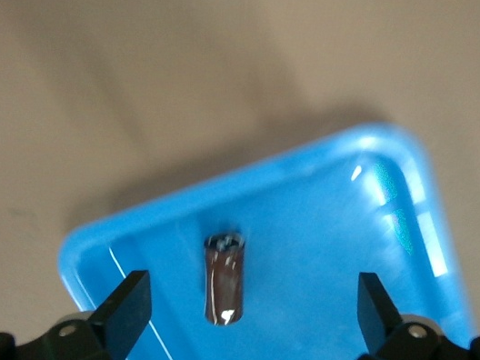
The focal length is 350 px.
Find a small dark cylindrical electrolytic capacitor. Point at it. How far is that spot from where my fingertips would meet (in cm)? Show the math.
Where the fingertips would meet: at (254, 291), depth ≈ 16.4 cm
Small dark cylindrical electrolytic capacitor: at (225, 279), depth ≈ 23.7 cm
Ahead = object depth - fingertip depth = 23.7 - 16.4 = 7.3 cm
Right of the fingertips ≈ -2.4 cm
Down from the fingertips ≈ 1.9 cm
Total distance = √(ahead² + right² + down²) = √(7.3² + (-2.4)² + 1.9²) = 7.9 cm
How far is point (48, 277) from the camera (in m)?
0.281
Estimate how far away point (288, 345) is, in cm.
28.5
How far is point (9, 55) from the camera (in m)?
0.233
